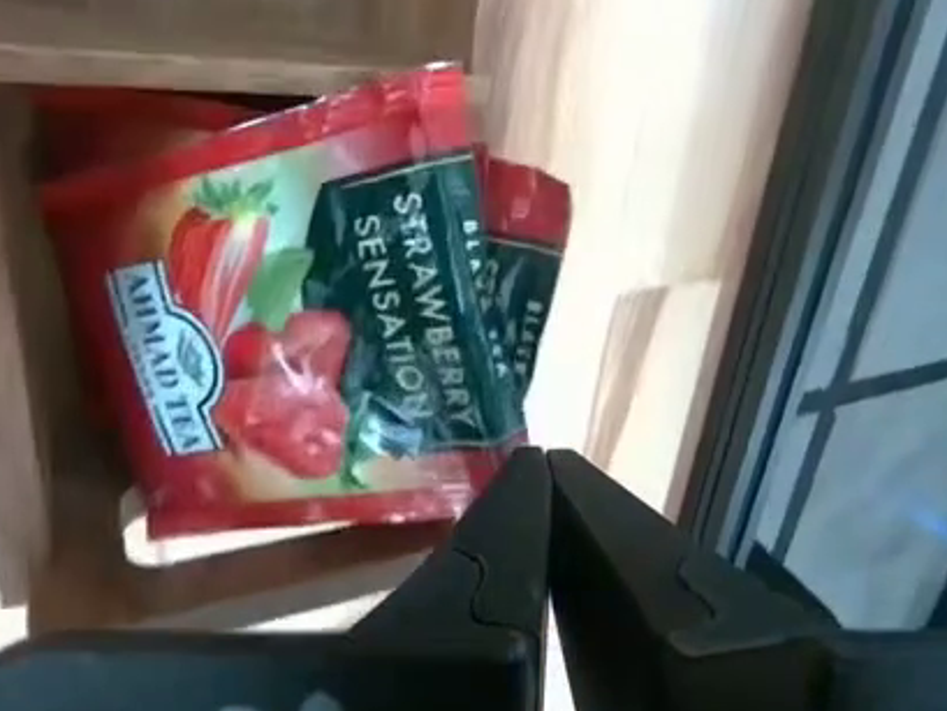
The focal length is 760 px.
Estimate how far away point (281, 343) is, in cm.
11.7
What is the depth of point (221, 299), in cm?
11.6
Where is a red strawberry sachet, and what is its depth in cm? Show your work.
Pixel: (267, 248)
Endpoints: (247, 122), (353, 518)
Size in the image = sqrt((353 - 247)^2 + (518 - 122)^2) = 410 px
Real size: about 6.4 cm
Distance = focal length * real size / size in the image = 760 * 6.4 / 410 = 11.9 cm
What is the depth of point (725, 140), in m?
0.21
